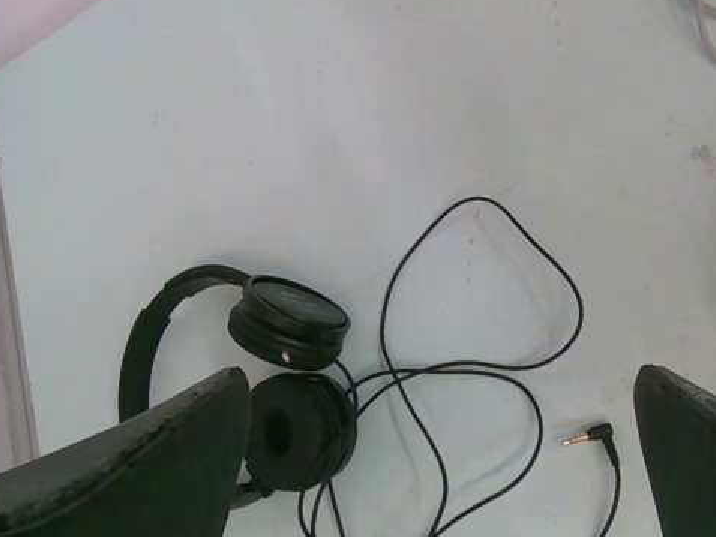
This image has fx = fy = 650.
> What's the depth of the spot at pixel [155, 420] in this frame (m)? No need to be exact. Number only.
0.11
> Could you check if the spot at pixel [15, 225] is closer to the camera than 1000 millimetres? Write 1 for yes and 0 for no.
1
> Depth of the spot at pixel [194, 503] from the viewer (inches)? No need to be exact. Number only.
5
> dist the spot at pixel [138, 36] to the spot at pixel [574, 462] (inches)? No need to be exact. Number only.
20
